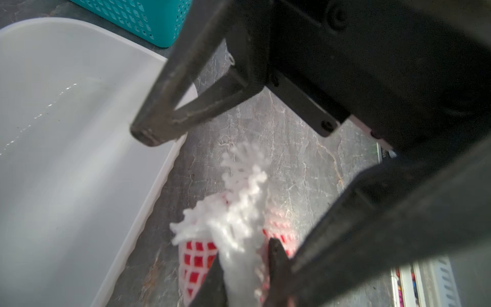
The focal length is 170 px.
Input: What's the distance from the claw tips to the white tray at 82,180?
Output: About 7.1 inches.
